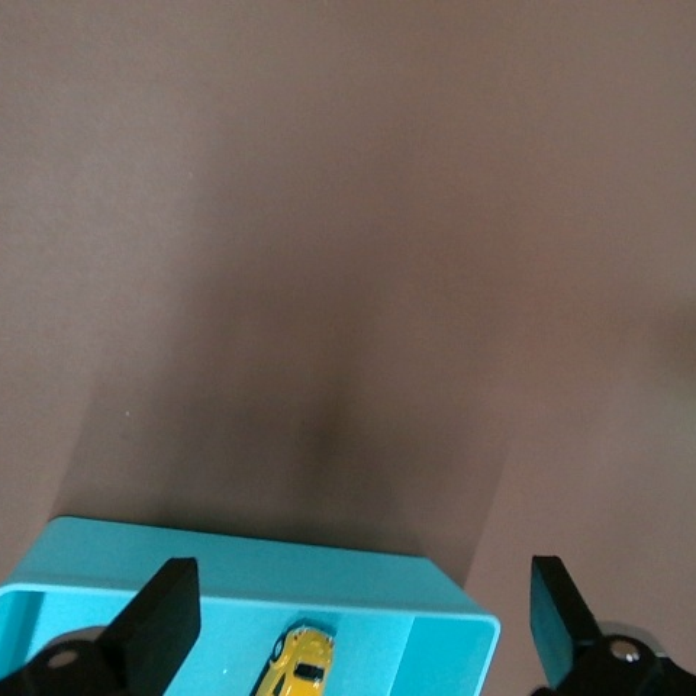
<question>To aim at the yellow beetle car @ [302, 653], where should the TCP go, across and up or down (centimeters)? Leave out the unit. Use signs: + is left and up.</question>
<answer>(6.7, -19.3)</answer>
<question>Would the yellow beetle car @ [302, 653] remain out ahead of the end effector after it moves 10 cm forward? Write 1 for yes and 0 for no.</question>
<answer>1</answer>
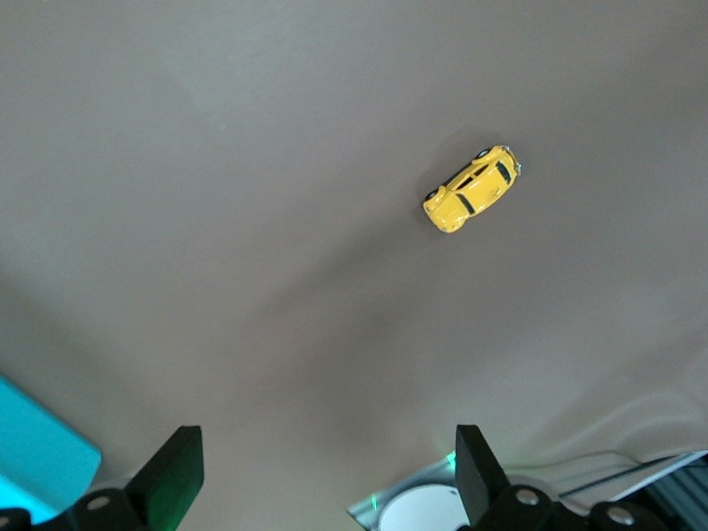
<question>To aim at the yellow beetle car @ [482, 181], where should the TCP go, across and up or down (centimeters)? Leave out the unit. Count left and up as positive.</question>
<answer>(-13.8, 12.8)</answer>
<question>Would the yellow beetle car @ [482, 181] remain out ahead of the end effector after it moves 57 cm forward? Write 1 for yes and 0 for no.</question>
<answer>0</answer>
